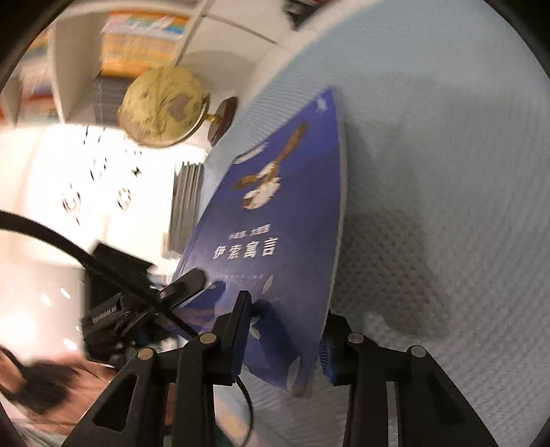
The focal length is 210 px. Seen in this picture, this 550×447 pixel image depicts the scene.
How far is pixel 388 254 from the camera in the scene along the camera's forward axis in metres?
0.105

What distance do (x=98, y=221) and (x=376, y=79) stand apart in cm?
192.9

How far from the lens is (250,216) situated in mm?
160

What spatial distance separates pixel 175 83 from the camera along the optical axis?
282 mm

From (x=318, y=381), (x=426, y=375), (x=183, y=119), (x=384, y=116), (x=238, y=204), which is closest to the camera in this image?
(x=426, y=375)

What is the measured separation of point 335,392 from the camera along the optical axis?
0.119 m

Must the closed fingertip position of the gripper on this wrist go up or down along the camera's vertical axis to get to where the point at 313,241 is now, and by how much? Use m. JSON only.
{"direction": "up", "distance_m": 0.037}

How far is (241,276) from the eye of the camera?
0.444 ft

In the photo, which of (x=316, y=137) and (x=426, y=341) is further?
(x=316, y=137)

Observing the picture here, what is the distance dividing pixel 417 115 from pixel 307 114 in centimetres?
10.2

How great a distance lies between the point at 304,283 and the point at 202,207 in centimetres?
36.8

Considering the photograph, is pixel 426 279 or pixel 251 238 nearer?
pixel 426 279

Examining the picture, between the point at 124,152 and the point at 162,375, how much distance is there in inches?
81.09

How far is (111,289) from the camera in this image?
0.561ft

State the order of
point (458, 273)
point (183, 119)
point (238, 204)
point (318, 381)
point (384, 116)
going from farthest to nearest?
1. point (183, 119)
2. point (238, 204)
3. point (318, 381)
4. point (384, 116)
5. point (458, 273)

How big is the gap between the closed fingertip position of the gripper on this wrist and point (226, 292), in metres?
0.036

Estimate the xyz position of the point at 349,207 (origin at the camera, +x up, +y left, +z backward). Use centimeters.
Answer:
(2.3, -4.7, -13.1)

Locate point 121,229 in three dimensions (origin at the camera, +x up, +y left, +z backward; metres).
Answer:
(0.114, 1.283, -1.388)

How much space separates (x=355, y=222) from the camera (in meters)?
0.126

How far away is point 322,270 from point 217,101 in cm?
57.7

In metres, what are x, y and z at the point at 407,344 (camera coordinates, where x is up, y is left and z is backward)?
(-0.054, -0.069, -0.087)

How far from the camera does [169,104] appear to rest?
295 mm

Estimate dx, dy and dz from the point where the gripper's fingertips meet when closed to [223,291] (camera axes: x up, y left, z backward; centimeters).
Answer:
(0.4, 3.8, -0.9)

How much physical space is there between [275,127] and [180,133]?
10.94 inches

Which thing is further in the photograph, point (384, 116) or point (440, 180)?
point (384, 116)

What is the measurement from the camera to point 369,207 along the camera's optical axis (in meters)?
0.118

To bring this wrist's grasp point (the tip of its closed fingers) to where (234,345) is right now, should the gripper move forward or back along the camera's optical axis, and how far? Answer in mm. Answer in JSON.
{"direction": "back", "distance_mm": 52}
